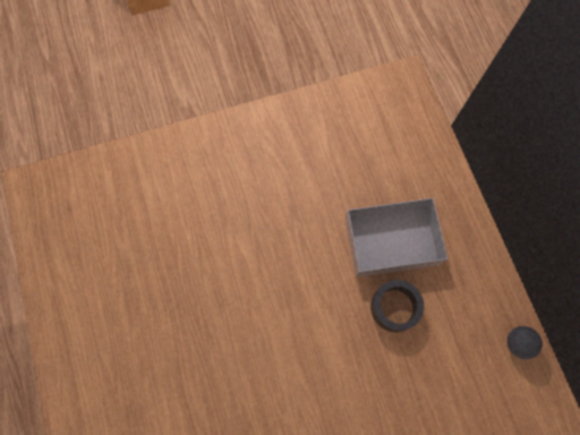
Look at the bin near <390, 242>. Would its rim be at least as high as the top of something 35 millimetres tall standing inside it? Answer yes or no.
yes
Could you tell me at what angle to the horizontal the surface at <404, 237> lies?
around 0°
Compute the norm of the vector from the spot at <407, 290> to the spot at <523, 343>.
around 246 millimetres
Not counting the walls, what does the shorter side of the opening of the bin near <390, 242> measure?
around 133 millimetres
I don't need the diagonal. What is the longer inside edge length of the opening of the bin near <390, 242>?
around 184 millimetres
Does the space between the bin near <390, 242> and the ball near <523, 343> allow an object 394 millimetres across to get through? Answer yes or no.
no
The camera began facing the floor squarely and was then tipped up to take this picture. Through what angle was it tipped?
around 17°
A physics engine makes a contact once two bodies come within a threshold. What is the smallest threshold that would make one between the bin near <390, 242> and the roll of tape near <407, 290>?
around 25 millimetres
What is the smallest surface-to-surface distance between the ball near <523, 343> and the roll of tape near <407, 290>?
around 180 millimetres
